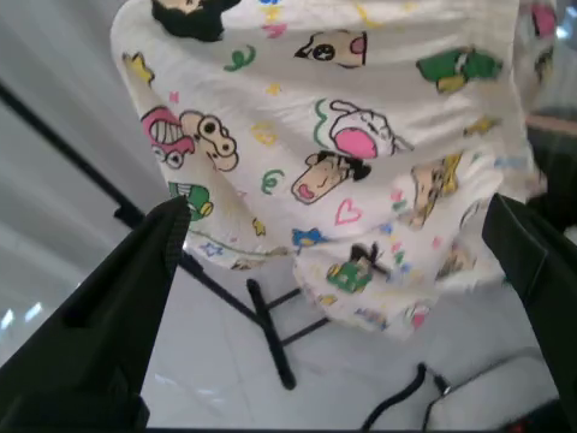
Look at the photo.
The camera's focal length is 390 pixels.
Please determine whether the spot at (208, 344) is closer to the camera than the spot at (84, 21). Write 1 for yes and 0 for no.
0
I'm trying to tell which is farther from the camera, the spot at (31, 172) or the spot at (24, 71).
the spot at (31, 172)
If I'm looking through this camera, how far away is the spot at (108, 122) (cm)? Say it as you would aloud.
one hundred twenty-three centimetres
